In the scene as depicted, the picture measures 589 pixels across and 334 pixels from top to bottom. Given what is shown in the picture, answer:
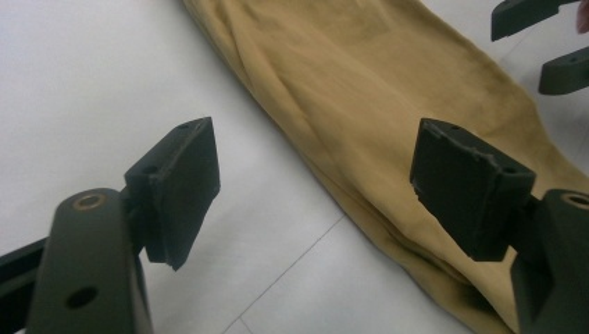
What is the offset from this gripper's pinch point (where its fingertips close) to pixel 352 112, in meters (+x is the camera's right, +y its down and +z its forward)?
(0.024, -0.023, 0.046)

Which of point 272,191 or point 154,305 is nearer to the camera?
point 154,305

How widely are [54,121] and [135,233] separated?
109 mm

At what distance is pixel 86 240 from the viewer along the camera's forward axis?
0.06 metres

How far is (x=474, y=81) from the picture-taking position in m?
0.21

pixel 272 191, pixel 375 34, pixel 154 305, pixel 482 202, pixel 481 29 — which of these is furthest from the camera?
pixel 481 29

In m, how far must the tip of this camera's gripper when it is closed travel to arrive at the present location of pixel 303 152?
0.05

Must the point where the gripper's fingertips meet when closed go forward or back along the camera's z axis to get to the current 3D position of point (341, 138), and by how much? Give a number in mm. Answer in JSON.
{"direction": "forward", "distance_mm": 38}

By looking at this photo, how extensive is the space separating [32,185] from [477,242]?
16.8cm

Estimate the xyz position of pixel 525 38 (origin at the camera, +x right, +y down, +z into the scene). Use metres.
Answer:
(0.234, -0.130, 0.302)

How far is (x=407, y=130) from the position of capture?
6.43 inches

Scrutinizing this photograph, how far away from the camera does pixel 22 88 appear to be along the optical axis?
14.5cm

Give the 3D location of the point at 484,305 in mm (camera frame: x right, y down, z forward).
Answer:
(93, 68, 147)

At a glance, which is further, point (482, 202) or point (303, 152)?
point (303, 152)

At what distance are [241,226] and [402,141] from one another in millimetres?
92

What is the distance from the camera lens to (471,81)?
21.3 centimetres

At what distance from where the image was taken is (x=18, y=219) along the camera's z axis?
121 millimetres

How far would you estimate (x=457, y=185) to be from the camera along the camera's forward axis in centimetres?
8.7

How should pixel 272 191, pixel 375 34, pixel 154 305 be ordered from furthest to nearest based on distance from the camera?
pixel 375 34
pixel 272 191
pixel 154 305

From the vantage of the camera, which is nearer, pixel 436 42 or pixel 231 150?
pixel 231 150

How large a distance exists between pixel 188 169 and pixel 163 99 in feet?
0.31

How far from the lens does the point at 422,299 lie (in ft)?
0.49

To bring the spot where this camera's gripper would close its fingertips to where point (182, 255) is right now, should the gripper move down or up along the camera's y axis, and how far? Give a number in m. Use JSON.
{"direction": "down", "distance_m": 0.029}

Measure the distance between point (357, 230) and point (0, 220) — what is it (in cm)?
15.5

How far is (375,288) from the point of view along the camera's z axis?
5.76 inches

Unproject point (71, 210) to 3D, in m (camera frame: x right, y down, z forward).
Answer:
(-0.052, 0.010, 0.070)

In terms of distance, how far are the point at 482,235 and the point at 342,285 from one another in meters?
0.08
